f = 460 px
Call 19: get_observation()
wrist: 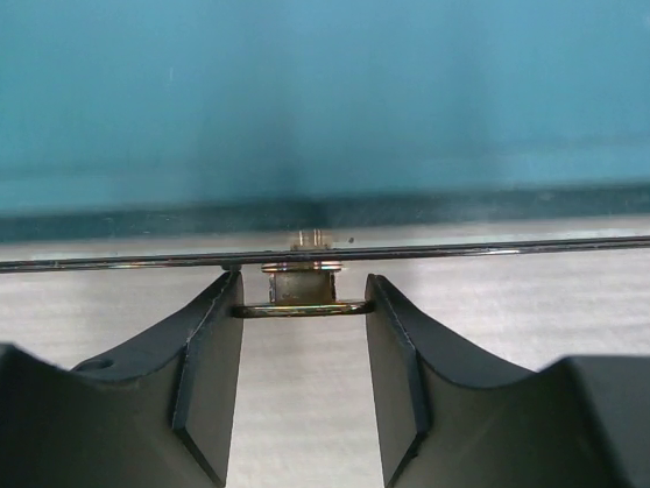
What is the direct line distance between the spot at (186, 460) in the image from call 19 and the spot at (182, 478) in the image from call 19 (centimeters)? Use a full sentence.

The Euclidean distance from the spot at (186, 460) in the image from call 19 to the spot at (182, 478) in the image from call 19 measures 0.3 centimetres.

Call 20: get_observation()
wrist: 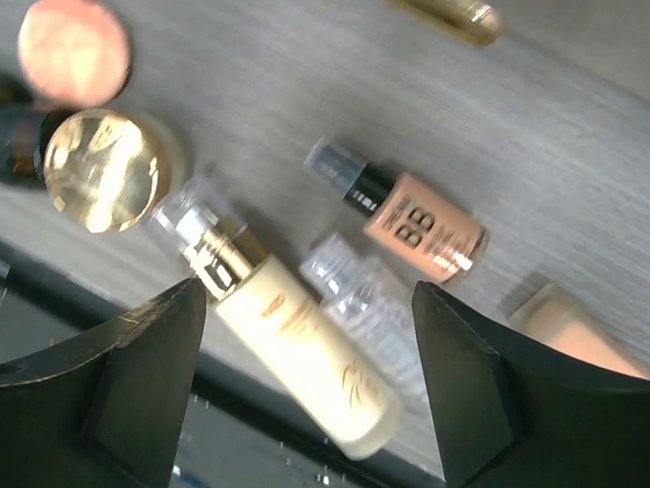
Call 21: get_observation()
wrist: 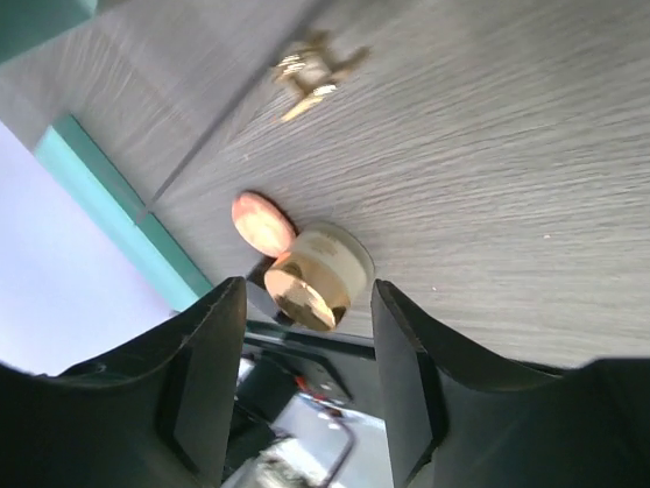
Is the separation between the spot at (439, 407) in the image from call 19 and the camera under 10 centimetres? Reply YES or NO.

YES.

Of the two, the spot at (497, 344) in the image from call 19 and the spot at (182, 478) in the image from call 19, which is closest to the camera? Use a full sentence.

Comparing how far the spot at (497, 344) in the image from call 19 and the spot at (182, 478) in the image from call 19 are from the camera, the nearer is the spot at (182, 478) in the image from call 19.

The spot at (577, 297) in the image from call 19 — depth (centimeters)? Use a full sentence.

Seen from the camera, the spot at (577, 297) in the image from call 19 lies at a depth of 25.0 centimetres.

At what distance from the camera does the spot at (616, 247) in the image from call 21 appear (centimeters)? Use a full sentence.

Along the camera's viewing axis, the spot at (616, 247) in the image from call 21 is 18.1 centimetres out.

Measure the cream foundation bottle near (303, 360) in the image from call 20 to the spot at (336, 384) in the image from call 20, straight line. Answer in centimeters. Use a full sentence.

The cream foundation bottle near (303, 360) in the image from call 20 and the spot at (336, 384) in the image from call 20 sit about 2.2 centimetres from each other.

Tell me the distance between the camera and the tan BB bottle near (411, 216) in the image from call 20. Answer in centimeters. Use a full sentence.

The estimated depth of the tan BB bottle near (411, 216) in the image from call 20 from the camera is 21.3 centimetres.

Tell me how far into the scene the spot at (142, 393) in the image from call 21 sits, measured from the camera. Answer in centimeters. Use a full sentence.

From the lens, the spot at (142, 393) in the image from call 21 is about 6.1 centimetres away.

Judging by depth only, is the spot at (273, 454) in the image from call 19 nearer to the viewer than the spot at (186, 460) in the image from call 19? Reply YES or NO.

NO.

